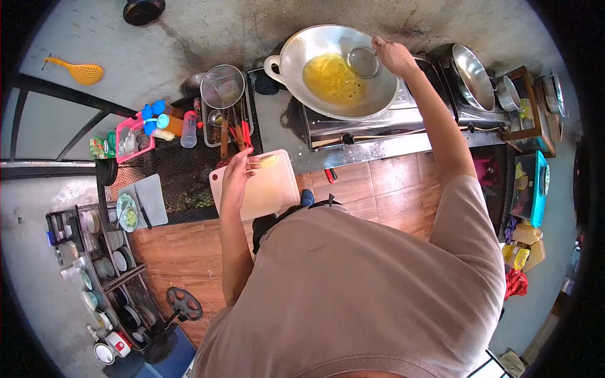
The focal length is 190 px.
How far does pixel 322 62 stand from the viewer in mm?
580

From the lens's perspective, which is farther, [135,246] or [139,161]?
[135,246]

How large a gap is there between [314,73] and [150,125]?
2.225 feet

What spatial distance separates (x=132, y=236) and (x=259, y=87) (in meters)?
2.020

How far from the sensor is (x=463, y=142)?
0.261 meters

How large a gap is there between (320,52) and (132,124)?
96.8 centimetres

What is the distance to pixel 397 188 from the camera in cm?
146.1

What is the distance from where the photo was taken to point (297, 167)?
761mm

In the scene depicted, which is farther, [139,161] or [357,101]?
[139,161]

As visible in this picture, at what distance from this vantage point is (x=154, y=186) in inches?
30.07

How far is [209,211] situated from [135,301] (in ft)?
6.475

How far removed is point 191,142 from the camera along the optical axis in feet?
2.196

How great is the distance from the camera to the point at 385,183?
4.825 ft

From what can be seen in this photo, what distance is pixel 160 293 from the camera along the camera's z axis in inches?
60.92

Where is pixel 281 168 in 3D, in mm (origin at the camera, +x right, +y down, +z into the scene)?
(-44, -64, 741)

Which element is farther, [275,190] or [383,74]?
[275,190]

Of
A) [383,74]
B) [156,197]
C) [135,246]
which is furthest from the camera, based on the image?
[135,246]

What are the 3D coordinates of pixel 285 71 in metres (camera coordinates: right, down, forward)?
(-0.021, -0.340, 0.504)

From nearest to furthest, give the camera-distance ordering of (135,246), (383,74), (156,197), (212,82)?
1. (383,74)
2. (212,82)
3. (156,197)
4. (135,246)

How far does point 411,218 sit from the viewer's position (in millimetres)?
1420

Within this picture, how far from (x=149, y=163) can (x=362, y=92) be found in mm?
1006

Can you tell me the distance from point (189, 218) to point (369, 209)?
1.291 m

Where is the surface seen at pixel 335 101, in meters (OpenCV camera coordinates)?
(0.141, -0.279, 0.589)
